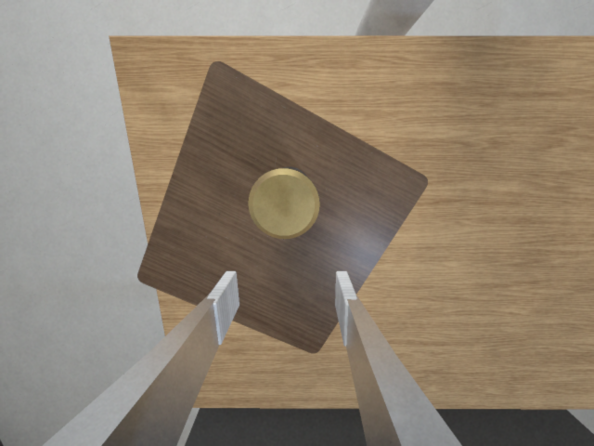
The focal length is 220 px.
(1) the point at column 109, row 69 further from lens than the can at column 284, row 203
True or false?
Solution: true
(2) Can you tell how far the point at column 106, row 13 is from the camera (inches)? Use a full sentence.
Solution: The depth of the point at column 106, row 13 is 31.9 inches.
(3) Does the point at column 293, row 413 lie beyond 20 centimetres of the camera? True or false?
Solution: true
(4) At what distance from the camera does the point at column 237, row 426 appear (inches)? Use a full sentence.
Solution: From the viewpoint of this photo, the point at column 237, row 426 is 18.2 inches away.
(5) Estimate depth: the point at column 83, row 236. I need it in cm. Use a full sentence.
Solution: The point at column 83, row 236 sits 103.8 centimetres from the camera.
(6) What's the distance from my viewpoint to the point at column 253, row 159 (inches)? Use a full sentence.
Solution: From the viewpoint of this photo, the point at column 253, row 159 is 10.9 inches away.
